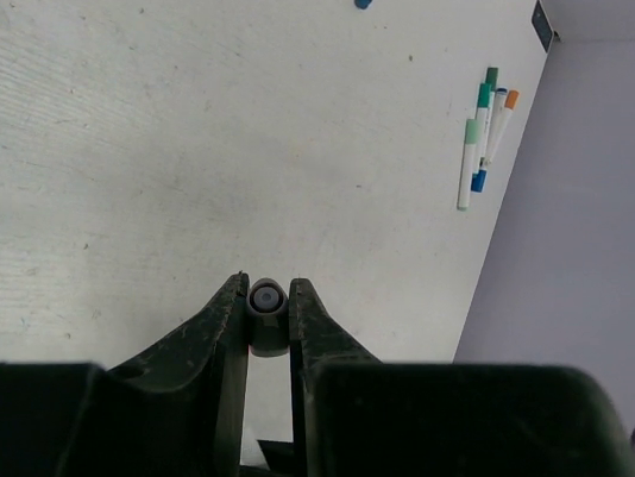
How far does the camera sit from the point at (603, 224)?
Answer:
Close to 74.2cm.
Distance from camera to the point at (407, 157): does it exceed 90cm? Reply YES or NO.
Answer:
NO
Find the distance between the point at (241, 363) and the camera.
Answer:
Roughly 11.4cm from the viewpoint.
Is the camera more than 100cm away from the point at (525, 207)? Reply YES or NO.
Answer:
NO
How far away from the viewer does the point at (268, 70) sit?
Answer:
It's about 33.5cm away.
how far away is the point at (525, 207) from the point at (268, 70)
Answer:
Looks like 61.6cm.
